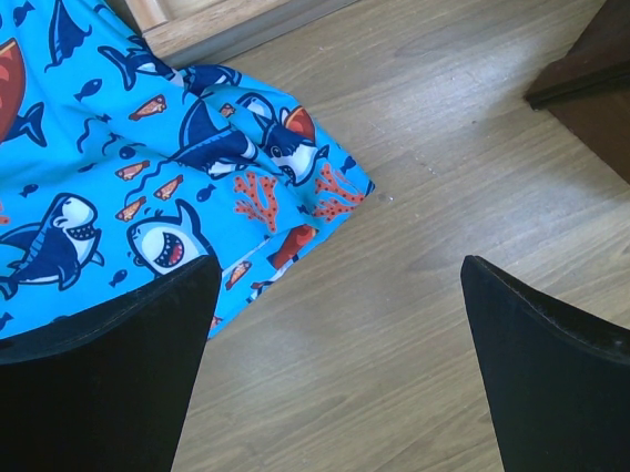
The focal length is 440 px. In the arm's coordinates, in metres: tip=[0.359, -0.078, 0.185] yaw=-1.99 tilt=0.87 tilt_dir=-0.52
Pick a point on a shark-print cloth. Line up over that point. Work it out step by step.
Shark-print cloth: pixel (141, 166)
Going straight down, the gripper lands at: (322, 236)
Offset right in the image: about -0.122 m
Offset up in the image: about 0.048 m
Image right, in the arm's axes = (cos(yaw), sin(yaw)) = (cos(-1.99), sin(-1.99)) = (-0.407, -0.913)
Image up, in the arm's axes = (-sin(yaw), cos(yaw)) = (0.913, -0.407)
Move = offset right * image right + offset up * image up = -0.122 * (-0.407, -0.913) + 0.048 * (0.913, -0.407) = (0.093, 0.092) m
New position = tip + move = (0.359, -0.078) + (0.093, 0.092) = (0.452, 0.014) m
Length of the move = sqrt(0.093^2 + 0.092^2) = 0.131 m
Lined up before the move (within 0.02 m)? 0.131 >= 0.02, so no
